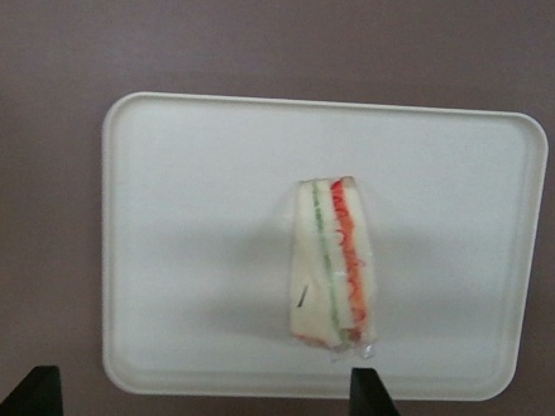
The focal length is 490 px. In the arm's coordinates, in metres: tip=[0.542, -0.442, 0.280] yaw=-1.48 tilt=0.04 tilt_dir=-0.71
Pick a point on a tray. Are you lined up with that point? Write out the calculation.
Tray: at (191, 223)
Spot straight below the gripper: (221, 234)
Offset right in the picture ≈ -0.026 m
Offset up in the picture ≈ 0.010 m
Picture right, in the arm's axes = (cos(yaw), sin(yaw)) = (cos(-1.48), sin(-1.48)) = (0.091, -0.996)
Picture up, in the arm's axes = (-sin(yaw), cos(yaw)) = (0.996, 0.091)
Move = offset right × picture right + offset up × picture up = -0.026 × (0.091, -0.996) + 0.010 × (0.996, 0.091) = (0.008, 0.027) m
New position = tip + move = (0.542, -0.442) + (0.008, 0.027) = (0.550, -0.415) m
Length of the move = √(0.008² + 0.027²) = 0.028 m
Lined up (within 0.02 m)? 0.028 ≥ 0.02, so no
